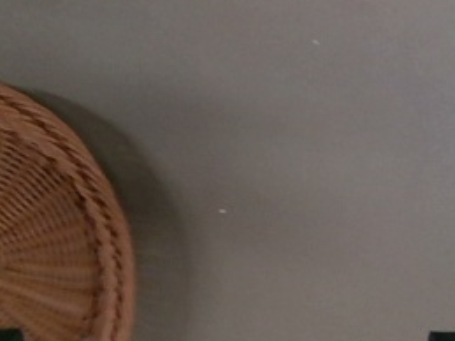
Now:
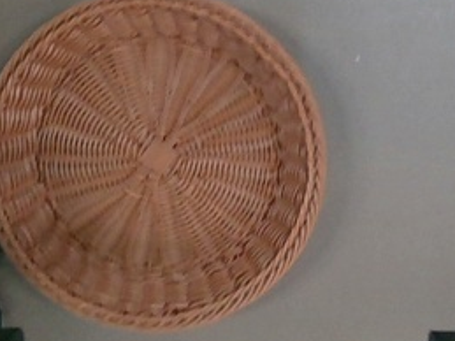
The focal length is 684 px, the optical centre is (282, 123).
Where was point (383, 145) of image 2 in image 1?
[230, 322]
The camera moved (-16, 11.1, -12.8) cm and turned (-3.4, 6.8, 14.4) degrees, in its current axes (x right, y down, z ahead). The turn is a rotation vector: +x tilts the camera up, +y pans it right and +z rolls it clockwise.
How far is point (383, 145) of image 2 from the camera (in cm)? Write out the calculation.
Same point in image 1: (230, 322)
Lens distortion: small
Without the rotation = (230, 322) rotated by (3.4, -6.8, -14.4) degrees = (196, 298)
Disparity in x = 196 - 383 = -187 px
Pixels from centre = 196 - 282 = -86 px
Depth = (focal length * move right - pixels from centre * move ahead) / disparity = (684 * (-16) - (-86) * (-12.8)) / (-187) = (-10944 - 1100.8) / (-187) = -12044.8 / (-187) = 64.4 cm
